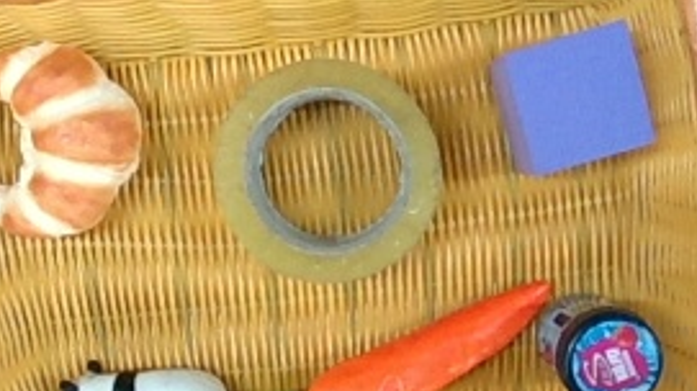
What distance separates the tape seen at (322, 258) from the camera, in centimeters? About 50.1 centimeters
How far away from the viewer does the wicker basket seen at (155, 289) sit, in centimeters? About 54.7 centimeters
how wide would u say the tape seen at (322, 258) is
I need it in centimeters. About 10.9 centimeters
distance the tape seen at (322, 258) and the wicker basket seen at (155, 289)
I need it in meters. About 0.106 meters
